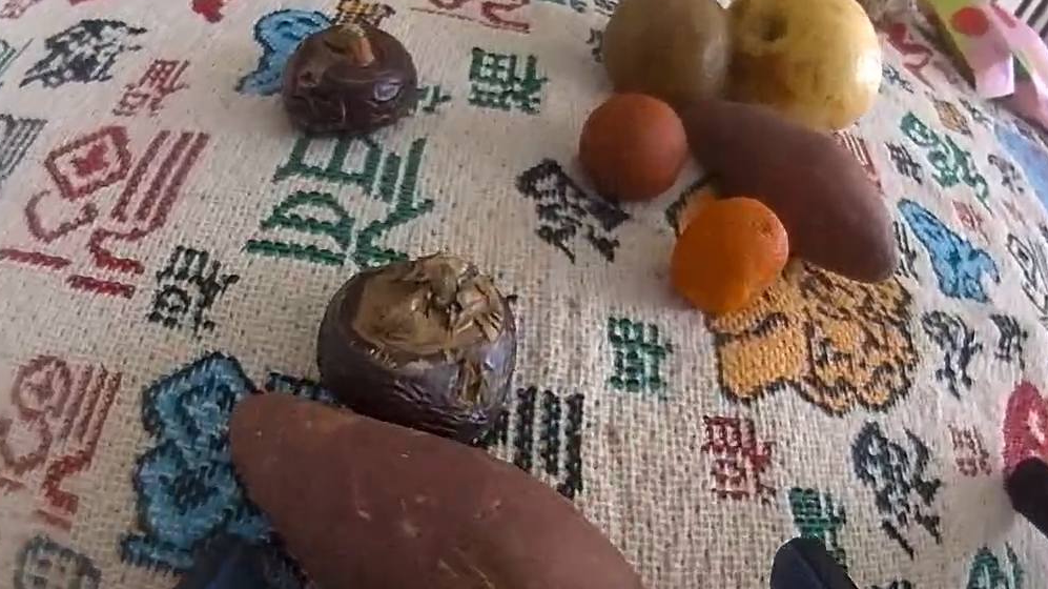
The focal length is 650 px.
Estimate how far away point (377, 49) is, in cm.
17.2
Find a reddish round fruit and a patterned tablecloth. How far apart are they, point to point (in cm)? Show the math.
Reddish round fruit: at (633, 148), depth ≈ 17.0 cm
Patterned tablecloth: at (419, 169), depth ≈ 17.8 cm
Gap in the image plane ≈ 6.0 cm
Depth gap = 17.8 - 17.0 = 0.8 cm
Total distance = √(gap in the image plane² + depth gap²) = √(6.0² + 0.8²) = 6.1 cm
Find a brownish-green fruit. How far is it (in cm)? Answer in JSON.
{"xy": [665, 43], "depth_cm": 19.3}
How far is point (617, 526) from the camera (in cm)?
13.4
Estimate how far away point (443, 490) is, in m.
0.096
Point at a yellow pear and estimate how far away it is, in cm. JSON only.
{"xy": [806, 46], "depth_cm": 19.0}
